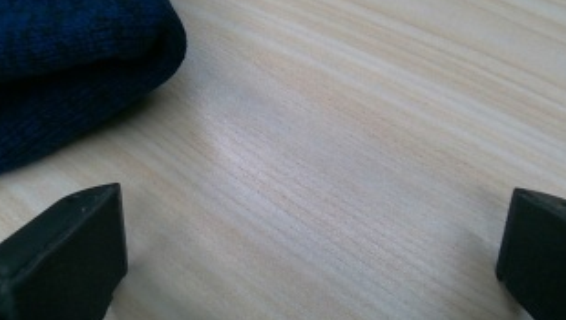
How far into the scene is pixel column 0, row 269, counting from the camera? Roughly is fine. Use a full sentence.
Pixel column 0, row 269 has a depth from the camera of 5 centimeters.
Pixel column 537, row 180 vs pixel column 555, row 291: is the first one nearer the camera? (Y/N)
N
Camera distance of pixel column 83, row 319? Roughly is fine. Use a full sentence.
Pixel column 83, row 319 appears at a camera distance of 6 centimeters.
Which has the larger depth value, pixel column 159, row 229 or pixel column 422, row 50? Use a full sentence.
Checking pixel column 159, row 229 against pixel column 422, row 50, the farther from the camera turns out to be pixel column 422, row 50.
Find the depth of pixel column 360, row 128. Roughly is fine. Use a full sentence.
The camera is separated from pixel column 360, row 128 by 12 centimeters.
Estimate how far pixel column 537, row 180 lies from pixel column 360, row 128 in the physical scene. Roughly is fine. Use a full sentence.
Pixel column 360, row 128 and pixel column 537, row 180 are 5 centimeters apart.
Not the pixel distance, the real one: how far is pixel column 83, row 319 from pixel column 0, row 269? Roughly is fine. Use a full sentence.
distance from pixel column 83, row 319 to pixel column 0, row 269 is roughly 2 centimeters
